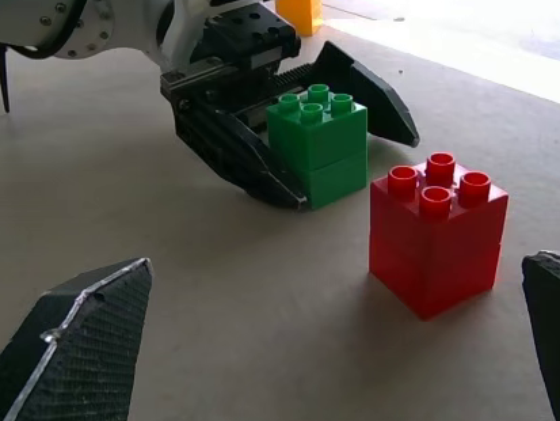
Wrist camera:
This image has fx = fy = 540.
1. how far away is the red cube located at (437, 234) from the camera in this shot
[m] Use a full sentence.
From where the picture was taken, the red cube located at (437, 234) is about 0.156 meters away.
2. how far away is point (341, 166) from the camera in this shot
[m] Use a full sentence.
From where the picture was taken, point (341, 166) is about 0.230 meters away.
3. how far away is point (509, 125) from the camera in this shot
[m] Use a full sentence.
From where the picture was taken, point (509, 125) is about 0.273 meters away.
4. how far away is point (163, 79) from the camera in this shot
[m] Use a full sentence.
From where the picture was taken, point (163, 79) is about 0.246 meters away.
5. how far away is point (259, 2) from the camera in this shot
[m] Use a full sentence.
From where the picture was taken, point (259, 2) is about 0.271 meters away.
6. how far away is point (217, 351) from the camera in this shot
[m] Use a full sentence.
From where the picture was taken, point (217, 351) is about 0.165 meters away.
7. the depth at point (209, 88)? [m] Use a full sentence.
The range from the camera to point (209, 88) is 0.253 meters.
